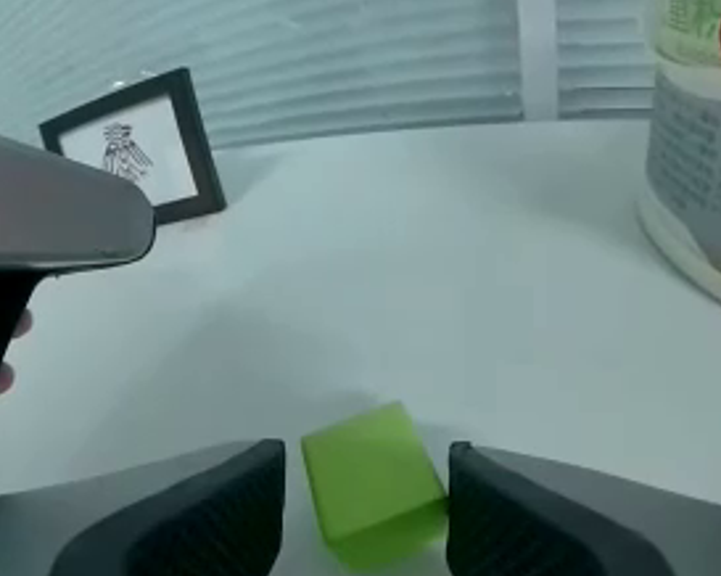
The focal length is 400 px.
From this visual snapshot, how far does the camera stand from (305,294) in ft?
0.67

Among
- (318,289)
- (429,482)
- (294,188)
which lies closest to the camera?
(429,482)

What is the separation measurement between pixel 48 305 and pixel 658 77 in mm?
391

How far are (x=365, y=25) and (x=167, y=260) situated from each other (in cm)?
28.7

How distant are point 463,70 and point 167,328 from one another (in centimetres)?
33.7

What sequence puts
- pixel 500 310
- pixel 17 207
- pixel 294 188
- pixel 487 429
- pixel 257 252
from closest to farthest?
pixel 17 207 < pixel 487 429 < pixel 500 310 < pixel 257 252 < pixel 294 188

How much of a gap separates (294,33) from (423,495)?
42.6 cm

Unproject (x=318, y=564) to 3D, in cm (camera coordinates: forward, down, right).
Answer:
(10.8, 8.2, -1.3)

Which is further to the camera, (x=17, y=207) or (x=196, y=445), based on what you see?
(x=196, y=445)

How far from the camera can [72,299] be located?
0.25m

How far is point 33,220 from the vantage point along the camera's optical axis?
0.08 metres

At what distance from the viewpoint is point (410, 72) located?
0.36 metres

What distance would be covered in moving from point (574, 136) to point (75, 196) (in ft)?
1.03

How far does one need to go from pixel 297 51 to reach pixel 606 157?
1.061ft

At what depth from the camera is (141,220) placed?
0.11 m

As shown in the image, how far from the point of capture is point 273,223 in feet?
0.88

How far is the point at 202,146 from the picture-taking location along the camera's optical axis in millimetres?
278

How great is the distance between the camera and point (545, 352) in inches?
5.69

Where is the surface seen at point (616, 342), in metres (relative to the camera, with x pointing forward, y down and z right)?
(0.138, 0.023, 0.098)

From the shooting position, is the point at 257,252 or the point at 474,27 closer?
the point at 257,252

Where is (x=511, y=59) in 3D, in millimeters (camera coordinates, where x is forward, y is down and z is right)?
(317, -209, 140)

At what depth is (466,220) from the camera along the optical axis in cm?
21.9

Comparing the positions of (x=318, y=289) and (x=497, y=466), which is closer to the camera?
(x=497, y=466)
